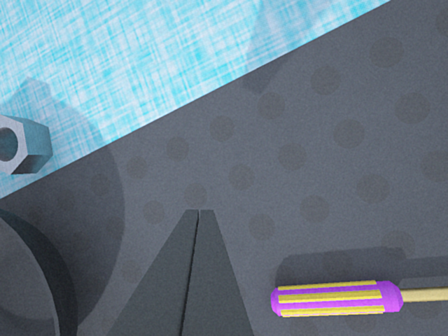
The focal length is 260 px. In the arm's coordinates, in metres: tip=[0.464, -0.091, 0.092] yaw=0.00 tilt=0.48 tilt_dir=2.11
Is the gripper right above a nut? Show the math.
Nut: pixel (29, 145)
Where the gripper would land: (226, 202)
Gap right in the image ≈ -0.140 m
Gap up in the image ≈ 0.037 m
Image right, in the arm's axes = (cos(yaw), sin(yaw)) = (cos(0.00), sin(0.00)) = (1.000, 0.000)
Image up, in the arm's axes = (-sin(yaw), cos(yaw)) = (0.000, 1.000)
Move = gap right × image right + gap up × image up = -0.140 × (1.000, 0.000) + 0.037 × (0.000, 1.000) = (-0.140, 0.037) m
New position = tip + move = (0.464, -0.091) + (-0.140, 0.037) = (0.324, -0.054) m
Length of the move = √((-0.140)² + 0.037²) = 0.145 m
Lined up (within 0.02 m)? 0.145 ≥ 0.02, so no
